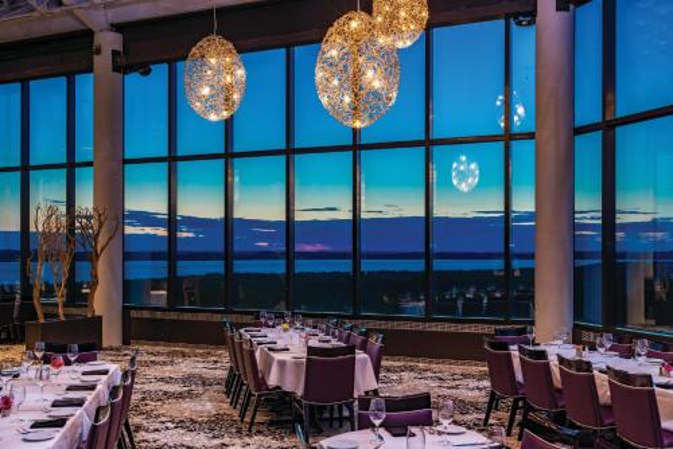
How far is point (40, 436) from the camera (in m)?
3.947
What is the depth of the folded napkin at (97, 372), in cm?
620.7
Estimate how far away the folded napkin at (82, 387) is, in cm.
547.5
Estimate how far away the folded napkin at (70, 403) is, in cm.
487.5
